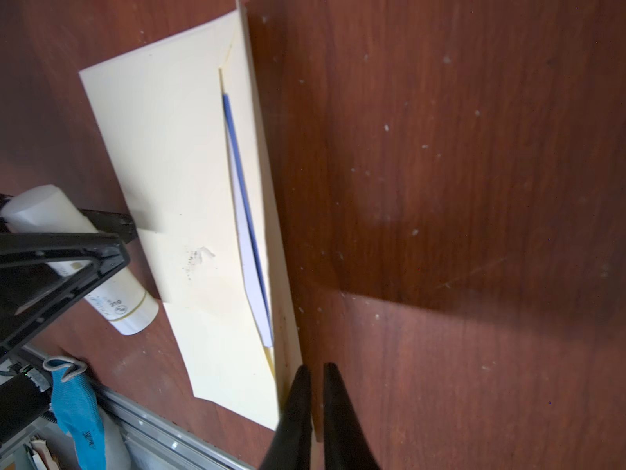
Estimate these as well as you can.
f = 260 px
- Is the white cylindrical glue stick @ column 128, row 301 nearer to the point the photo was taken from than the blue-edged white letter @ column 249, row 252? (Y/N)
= N.
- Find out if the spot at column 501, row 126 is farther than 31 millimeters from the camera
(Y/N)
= Y.
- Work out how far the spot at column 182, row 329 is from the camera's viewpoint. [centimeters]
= 19.0
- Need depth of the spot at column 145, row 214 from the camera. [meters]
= 0.156
